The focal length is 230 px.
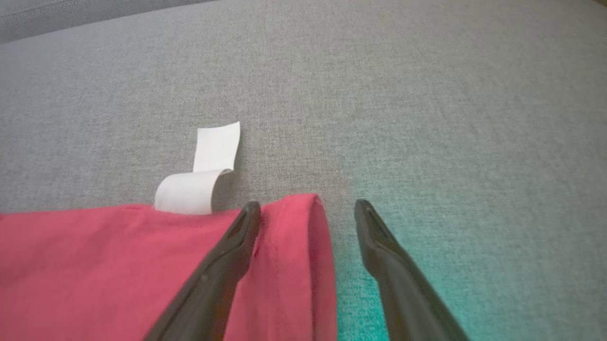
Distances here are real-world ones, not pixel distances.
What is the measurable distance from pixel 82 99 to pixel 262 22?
0.14m

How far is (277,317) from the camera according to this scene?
0.09 metres

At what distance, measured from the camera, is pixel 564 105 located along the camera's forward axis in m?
0.14

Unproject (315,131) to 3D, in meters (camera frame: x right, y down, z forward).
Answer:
(0.007, -0.032, 0.130)

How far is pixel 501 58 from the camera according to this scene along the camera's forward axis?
0.502ft

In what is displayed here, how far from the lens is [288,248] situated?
9.0cm

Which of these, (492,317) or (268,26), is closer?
(492,317)

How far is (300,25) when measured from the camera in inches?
6.98

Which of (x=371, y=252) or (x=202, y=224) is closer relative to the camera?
(x=371, y=252)

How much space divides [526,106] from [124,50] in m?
0.28

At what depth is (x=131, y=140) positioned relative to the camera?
0.440 feet

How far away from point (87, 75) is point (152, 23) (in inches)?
2.88

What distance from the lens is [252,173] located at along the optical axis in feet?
0.40

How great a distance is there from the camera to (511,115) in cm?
13.2

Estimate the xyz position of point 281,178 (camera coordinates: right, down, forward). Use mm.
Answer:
(-11, -6, 120)

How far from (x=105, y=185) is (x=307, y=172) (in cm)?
10.8

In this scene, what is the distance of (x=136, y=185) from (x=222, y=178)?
4.6 centimetres

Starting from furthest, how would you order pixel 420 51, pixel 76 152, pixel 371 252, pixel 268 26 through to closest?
pixel 268 26 → pixel 420 51 → pixel 76 152 → pixel 371 252

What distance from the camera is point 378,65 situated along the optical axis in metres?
0.15

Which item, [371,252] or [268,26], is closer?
[371,252]

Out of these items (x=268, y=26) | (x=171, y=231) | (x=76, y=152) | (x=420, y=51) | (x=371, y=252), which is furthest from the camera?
(x=268, y=26)

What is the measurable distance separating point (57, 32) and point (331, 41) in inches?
10.61

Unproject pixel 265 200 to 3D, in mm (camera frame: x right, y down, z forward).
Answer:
(-19, 6, 115)
